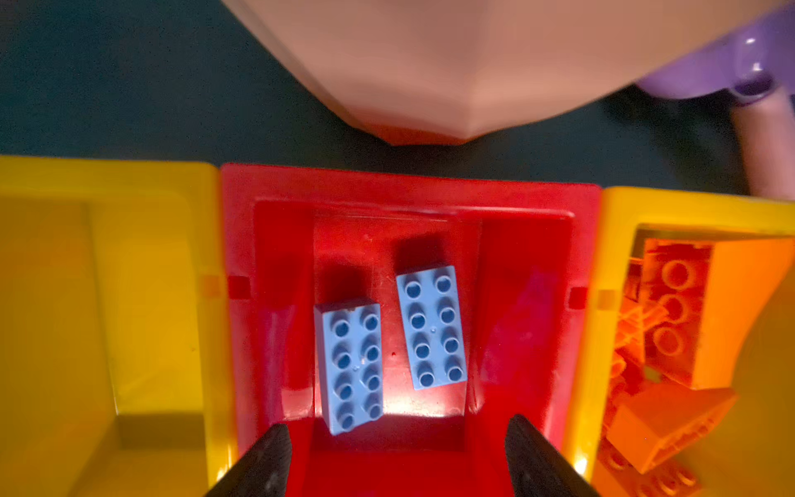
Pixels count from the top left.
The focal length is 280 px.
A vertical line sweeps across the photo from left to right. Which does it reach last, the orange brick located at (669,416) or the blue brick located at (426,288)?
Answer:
The orange brick.
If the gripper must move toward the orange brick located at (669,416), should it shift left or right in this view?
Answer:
Right.
